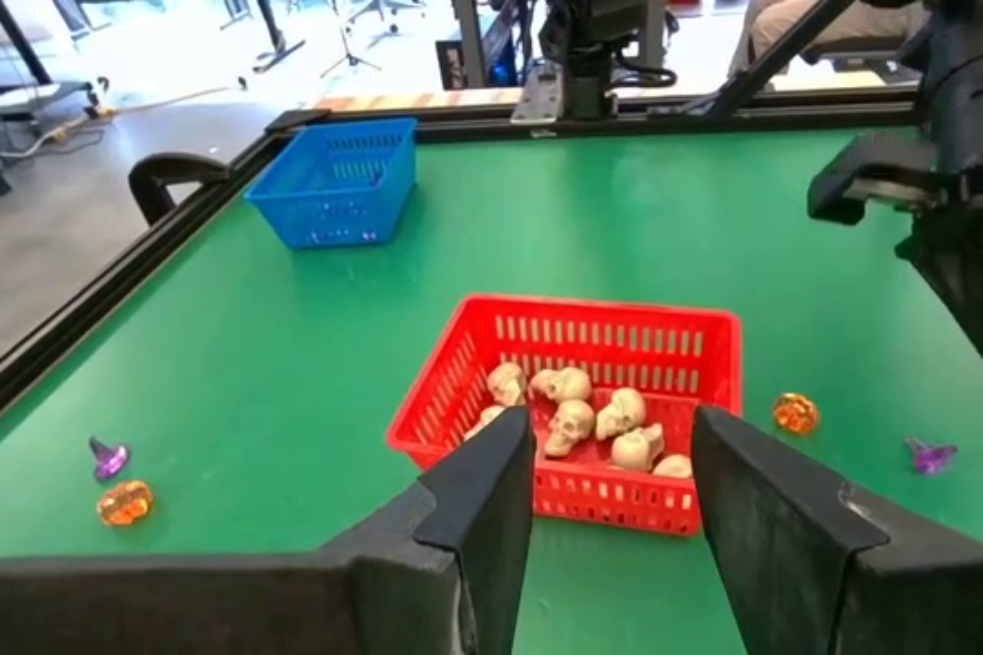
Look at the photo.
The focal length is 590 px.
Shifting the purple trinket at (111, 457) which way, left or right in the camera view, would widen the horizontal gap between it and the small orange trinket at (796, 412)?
left
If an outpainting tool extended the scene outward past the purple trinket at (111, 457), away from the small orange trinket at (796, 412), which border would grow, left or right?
left
